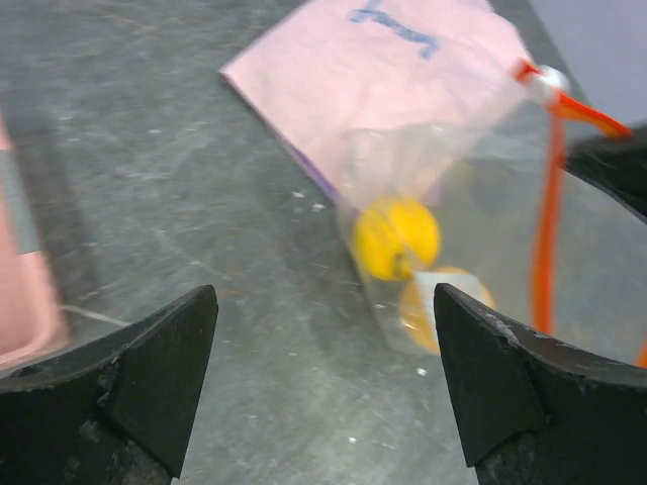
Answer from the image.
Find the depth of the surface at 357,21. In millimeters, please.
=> ~481 mm
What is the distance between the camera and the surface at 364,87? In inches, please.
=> ~18.3 in
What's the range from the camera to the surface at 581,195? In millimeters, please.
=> ~549 mm
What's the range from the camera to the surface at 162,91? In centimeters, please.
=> ~41.3 cm
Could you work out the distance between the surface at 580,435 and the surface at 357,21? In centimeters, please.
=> ~51.6 cm
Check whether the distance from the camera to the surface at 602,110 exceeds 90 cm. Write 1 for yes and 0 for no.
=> 0
